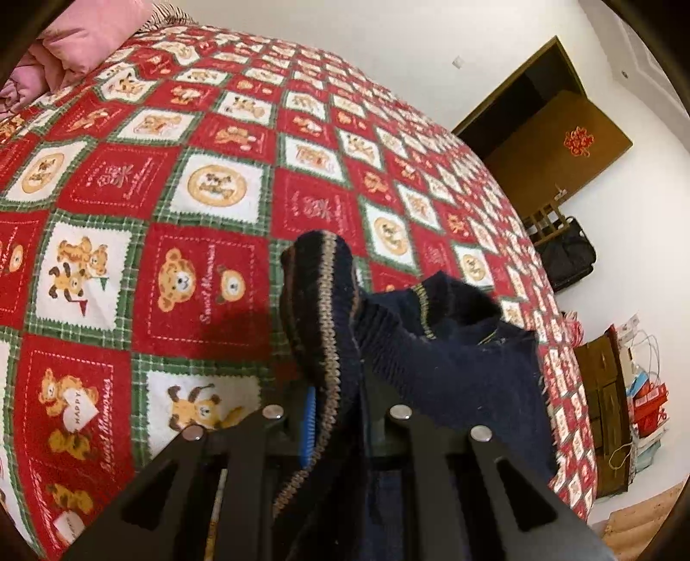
If you measured from the camera, would the spot at [221, 139] or the spot at [127, 252] be closer?
spot at [127, 252]
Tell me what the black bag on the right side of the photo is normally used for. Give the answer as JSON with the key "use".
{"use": "carrying belongings"}
From this vantage point, how far off is the bed at [173, 194] (centimetres)? Number only.
16.5
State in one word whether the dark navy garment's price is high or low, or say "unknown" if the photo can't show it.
Unknown
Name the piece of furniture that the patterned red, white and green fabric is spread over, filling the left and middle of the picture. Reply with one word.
Bed
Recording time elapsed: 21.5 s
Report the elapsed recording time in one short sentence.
The elapsed recording time is 21.5 s.
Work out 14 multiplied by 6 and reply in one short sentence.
14 multiplied by 6 is 84.
